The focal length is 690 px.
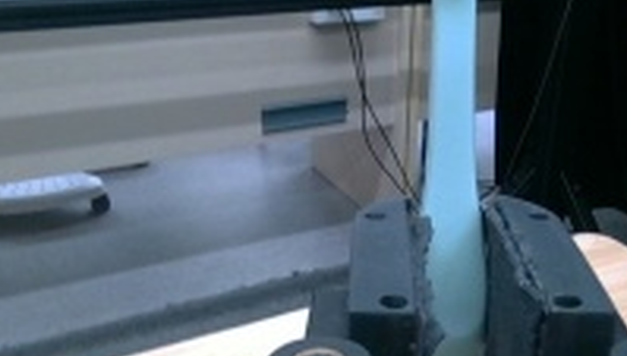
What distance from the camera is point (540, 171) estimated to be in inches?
60.91

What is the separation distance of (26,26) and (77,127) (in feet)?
1.48

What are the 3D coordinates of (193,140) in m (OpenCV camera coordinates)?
(-0.265, -0.084, 1.592)

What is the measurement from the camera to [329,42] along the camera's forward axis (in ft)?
5.30

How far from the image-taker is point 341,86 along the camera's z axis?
1675mm

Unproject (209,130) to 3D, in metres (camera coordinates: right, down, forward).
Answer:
(-0.231, -0.106, 1.598)

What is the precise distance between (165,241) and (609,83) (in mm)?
1236

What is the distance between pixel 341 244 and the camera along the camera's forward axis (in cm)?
189.8

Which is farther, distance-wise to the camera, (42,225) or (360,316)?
(42,225)

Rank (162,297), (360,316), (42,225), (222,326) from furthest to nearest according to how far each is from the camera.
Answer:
(42,225) > (162,297) > (222,326) > (360,316)

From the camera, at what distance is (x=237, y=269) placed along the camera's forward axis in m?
1.79

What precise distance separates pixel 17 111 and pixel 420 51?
2.933 feet

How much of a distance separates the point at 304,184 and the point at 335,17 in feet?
2.63

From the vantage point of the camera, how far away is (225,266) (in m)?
1.80

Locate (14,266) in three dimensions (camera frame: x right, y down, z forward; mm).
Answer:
(-771, 232, 1849)

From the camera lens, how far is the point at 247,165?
2459mm

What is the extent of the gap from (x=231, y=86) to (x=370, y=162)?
0.51 metres

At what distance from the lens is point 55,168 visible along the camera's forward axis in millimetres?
1508

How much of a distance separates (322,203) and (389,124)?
0.48 meters

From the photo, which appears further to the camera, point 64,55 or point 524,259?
point 64,55

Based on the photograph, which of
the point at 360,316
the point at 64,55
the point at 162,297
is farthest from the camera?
the point at 162,297

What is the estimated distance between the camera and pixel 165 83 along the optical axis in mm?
1517

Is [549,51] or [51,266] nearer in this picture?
[549,51]
